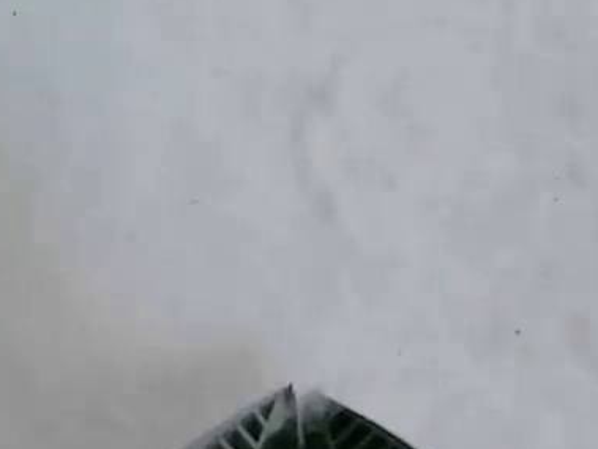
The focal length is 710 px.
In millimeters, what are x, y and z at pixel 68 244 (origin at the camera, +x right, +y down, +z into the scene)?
(-51, 5, 163)

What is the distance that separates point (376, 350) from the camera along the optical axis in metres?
0.148

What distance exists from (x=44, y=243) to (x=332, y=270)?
0.065 meters

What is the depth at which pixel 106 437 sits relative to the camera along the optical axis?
0.149 m

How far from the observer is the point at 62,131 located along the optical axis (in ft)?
0.568

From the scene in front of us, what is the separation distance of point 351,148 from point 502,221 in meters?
0.038

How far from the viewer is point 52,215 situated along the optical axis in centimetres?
16.6

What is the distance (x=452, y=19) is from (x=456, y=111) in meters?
0.024

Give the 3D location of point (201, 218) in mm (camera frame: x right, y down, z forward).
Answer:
(-22, -1, 161)

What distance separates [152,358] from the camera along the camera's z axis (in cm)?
15.3

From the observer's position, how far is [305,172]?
6.37 inches

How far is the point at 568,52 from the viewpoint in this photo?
16.6 centimetres

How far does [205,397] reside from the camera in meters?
0.149

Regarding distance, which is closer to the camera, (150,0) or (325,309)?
(325,309)

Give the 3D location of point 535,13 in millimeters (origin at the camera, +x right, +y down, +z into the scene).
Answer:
(56, -50, 171)

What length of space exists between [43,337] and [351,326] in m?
0.067

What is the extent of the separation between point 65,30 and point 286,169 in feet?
0.227

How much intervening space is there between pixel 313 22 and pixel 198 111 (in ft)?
0.117

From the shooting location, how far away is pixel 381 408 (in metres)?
0.143

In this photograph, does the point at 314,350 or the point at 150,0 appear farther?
the point at 150,0
